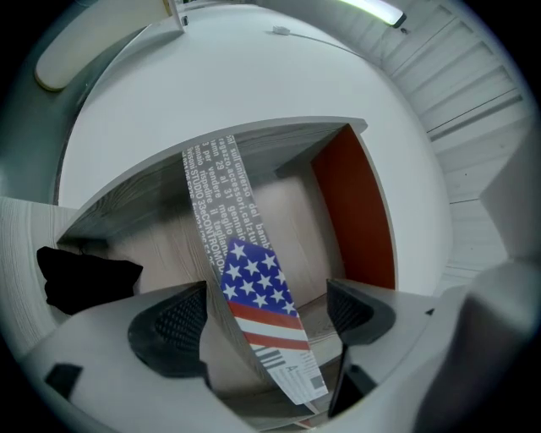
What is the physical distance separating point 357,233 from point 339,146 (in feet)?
0.512

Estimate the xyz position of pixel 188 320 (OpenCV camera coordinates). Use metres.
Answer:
(-0.061, 0.078, 0.071)

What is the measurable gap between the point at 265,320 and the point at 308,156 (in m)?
0.255

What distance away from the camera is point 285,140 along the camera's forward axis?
15.6cm

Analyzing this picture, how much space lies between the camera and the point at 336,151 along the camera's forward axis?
0.614ft

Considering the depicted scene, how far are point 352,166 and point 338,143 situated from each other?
0.144 feet

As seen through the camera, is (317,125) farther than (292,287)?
No

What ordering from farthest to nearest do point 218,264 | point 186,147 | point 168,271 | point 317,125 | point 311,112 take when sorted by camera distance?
point 311,112 → point 168,271 → point 317,125 → point 186,147 → point 218,264

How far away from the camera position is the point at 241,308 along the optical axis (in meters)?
0.063

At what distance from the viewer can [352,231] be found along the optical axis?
0.717ft

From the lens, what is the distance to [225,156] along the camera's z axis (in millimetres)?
73

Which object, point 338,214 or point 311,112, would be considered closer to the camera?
point 338,214

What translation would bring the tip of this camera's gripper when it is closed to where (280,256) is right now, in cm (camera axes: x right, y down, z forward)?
(1.2, 2.3, 13.2)

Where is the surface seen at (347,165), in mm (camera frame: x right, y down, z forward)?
(125, -84, 178)

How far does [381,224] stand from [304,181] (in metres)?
0.167

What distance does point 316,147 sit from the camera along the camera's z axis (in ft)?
0.661

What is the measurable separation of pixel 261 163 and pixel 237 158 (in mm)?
139

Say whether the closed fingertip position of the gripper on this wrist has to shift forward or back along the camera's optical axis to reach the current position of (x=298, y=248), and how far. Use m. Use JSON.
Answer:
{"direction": "forward", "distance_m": 0.140}

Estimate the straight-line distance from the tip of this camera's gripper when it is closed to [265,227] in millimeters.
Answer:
138

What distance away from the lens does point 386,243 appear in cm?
15.2

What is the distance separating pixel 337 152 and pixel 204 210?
0.718 feet

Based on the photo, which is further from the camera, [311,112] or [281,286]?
[311,112]

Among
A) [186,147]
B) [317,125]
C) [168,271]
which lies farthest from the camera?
[168,271]

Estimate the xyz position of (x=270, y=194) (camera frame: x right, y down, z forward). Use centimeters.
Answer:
(0.0, -4.6, 24.9)

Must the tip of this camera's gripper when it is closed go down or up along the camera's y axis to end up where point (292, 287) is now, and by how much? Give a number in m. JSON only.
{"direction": "down", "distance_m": 0.091}

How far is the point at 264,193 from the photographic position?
0.809 ft

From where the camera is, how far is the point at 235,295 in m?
0.064
